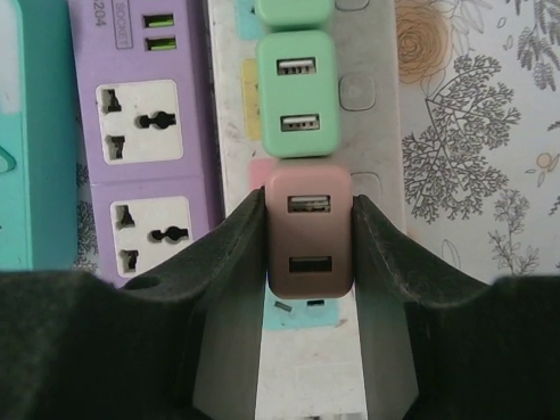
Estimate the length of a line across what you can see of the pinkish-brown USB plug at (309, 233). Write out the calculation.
Actual size ≈ 3.9 cm
Edge pixels: (309, 165), (309, 298)
Apparent size = 298 − 165 = 133 px
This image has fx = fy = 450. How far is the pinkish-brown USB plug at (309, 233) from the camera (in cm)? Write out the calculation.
Distance from the camera = focal length × actual size / apparent size = 450 × 3.9 / 133 = 13.2 cm
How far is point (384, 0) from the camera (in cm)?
18.3
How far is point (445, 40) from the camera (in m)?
0.218
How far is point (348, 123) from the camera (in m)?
0.186
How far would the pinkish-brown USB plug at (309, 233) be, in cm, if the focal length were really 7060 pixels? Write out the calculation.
Distance from the camera = focal length × actual size / apparent size = 7060 × 3.9 / 133 = 207.0 cm
